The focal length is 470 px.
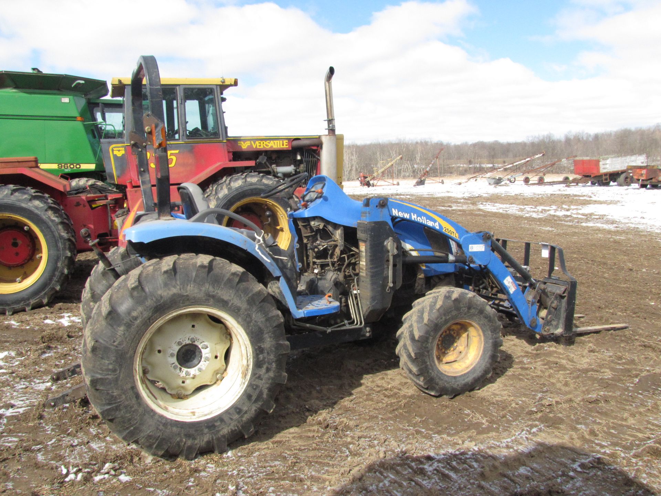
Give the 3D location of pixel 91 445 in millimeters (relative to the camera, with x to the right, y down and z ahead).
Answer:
(-1430, 1181, 2826)

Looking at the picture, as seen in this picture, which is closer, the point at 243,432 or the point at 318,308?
the point at 243,432

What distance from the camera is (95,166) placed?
7898mm

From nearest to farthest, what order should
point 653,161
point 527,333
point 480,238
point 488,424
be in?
point 488,424, point 480,238, point 527,333, point 653,161

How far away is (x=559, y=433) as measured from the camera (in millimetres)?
3102

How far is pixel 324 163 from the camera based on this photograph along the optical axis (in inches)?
329

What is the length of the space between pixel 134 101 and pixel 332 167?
5.28m

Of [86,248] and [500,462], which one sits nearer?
[500,462]

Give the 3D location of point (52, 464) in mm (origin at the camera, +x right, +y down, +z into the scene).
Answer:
(-1554, 1213, 2648)

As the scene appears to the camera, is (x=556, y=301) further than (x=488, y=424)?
Yes

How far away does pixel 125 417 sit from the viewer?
8.33 ft

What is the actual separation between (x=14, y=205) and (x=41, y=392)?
3149 mm

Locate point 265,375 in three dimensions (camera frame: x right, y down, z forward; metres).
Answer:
(-0.39, 0.77, 2.85)

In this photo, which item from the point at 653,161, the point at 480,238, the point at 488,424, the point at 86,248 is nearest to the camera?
the point at 488,424

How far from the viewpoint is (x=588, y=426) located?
3.18 metres

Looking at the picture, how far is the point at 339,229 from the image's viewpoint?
3.79m

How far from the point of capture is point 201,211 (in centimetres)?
327

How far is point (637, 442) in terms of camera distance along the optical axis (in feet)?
9.82

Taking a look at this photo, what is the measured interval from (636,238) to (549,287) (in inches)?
312

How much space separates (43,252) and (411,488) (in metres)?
5.30

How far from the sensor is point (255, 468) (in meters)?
2.67

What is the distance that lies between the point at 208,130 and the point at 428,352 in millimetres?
5382

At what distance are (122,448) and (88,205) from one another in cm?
466
